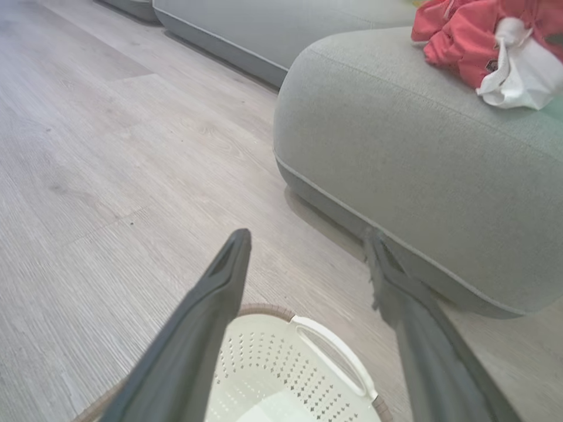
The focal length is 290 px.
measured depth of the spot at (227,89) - 1124 mm
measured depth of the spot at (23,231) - 572 mm
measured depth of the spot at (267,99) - 1110 mm
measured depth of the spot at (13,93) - 912 mm
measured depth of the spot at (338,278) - 576 mm
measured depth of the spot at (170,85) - 1087 mm
